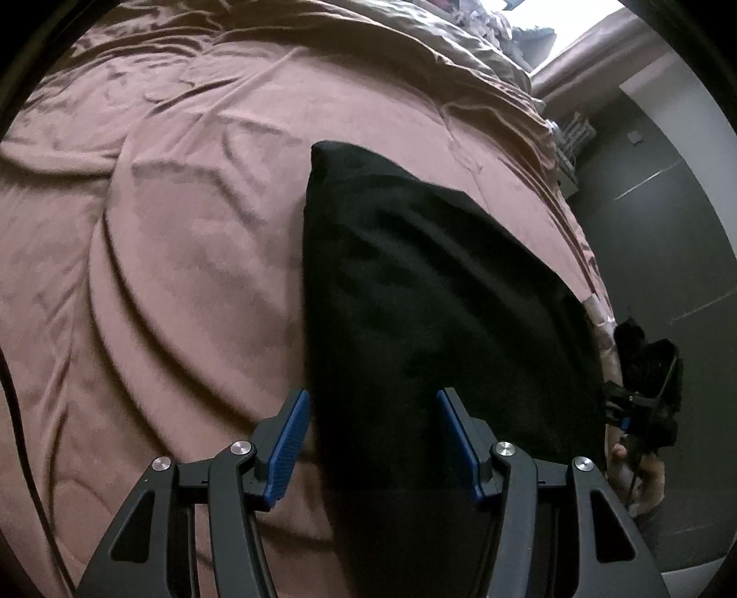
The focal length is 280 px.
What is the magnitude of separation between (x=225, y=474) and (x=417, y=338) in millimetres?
95

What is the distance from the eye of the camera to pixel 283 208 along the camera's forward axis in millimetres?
169

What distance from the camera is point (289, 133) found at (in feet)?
0.656

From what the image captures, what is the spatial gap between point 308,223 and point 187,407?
11.7cm

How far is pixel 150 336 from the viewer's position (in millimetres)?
107

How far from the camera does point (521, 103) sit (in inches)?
18.60

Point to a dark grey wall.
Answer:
(667,239)

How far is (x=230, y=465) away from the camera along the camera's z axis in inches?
2.55

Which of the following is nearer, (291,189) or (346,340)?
(346,340)

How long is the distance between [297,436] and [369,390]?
0.035m

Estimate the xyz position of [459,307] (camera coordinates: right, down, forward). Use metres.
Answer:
(0.046, -0.006, 0.142)

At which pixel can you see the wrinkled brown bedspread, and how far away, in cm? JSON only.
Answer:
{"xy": [184, 257], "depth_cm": 12.7}

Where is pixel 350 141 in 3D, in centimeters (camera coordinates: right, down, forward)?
(-1.9, -16.9, 23.2)

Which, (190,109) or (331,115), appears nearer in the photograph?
(190,109)

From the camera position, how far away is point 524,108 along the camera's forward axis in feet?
1.548

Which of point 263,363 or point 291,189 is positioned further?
point 291,189

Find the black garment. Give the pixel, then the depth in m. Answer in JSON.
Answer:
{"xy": [428, 299], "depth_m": 0.135}

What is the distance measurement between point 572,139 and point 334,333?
1.716m

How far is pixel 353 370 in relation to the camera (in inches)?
4.60

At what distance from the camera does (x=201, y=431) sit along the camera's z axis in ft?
0.341
